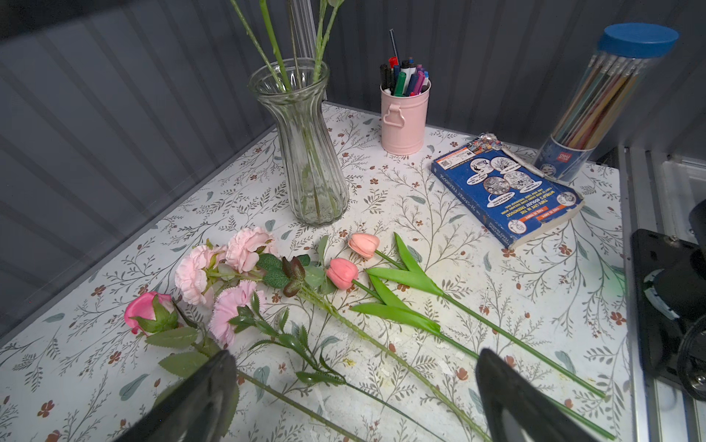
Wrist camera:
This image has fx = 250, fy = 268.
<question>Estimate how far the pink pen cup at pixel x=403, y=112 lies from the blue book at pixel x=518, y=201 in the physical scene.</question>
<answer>23.7 centimetres</answer>
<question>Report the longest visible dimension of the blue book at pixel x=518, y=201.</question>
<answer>19.7 centimetres</answer>
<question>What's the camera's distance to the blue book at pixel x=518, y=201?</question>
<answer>38.1 centimetres</answer>
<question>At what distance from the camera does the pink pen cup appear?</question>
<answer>45.1 centimetres</answer>
